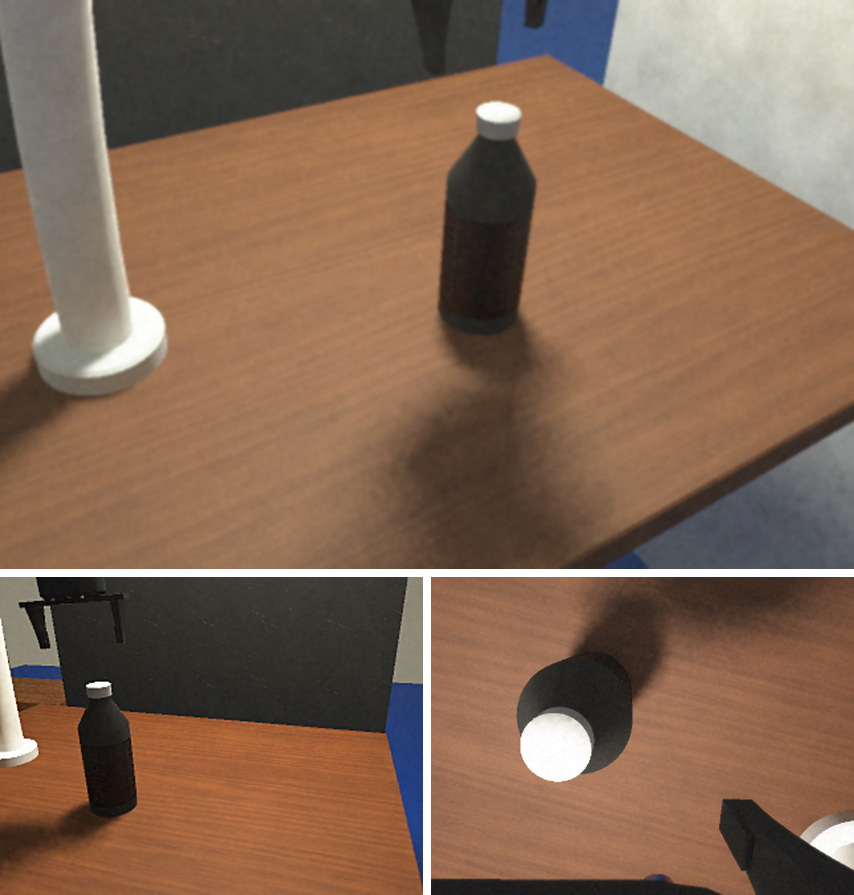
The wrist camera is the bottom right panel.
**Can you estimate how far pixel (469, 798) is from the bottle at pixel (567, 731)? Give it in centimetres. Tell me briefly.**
About 24.5 cm, straight-line.

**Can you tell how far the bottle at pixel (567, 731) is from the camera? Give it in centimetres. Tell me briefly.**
Its depth is about 14.7 cm.

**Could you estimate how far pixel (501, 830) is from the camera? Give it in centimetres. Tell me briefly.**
Pixel (501, 830) sits about 34.9 cm away.

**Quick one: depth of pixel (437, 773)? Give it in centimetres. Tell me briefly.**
Maybe 33.1 cm.

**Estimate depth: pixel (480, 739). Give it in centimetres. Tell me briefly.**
I'd estimate 32.4 cm.

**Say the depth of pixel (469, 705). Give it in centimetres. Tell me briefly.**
It's roughly 31.5 cm from the lens.

